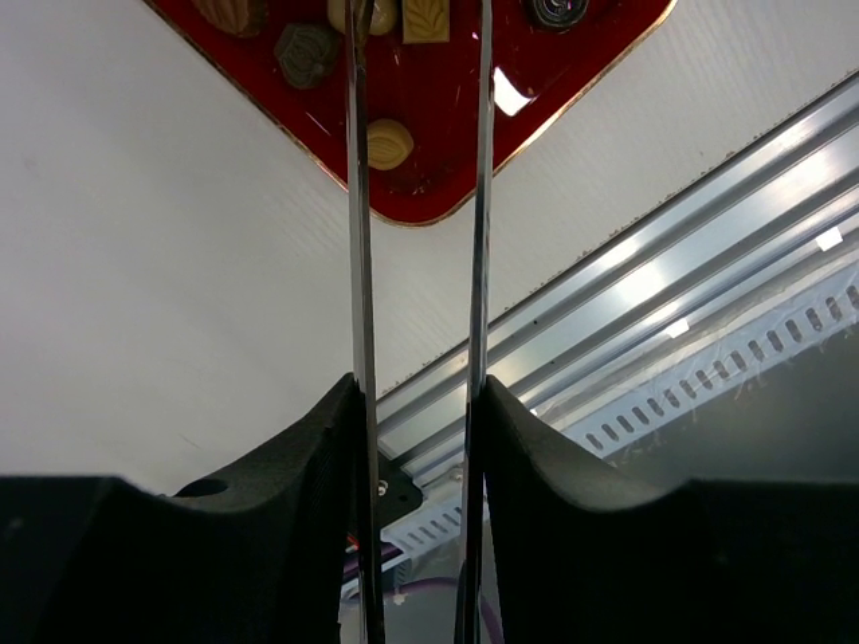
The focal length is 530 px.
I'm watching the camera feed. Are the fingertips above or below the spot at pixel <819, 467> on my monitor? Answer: above
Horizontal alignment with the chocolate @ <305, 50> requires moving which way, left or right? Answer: left
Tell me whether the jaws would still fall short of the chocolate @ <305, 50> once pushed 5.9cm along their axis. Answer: yes
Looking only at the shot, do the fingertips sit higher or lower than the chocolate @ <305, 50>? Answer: lower
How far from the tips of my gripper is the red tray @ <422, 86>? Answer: about 15.2cm
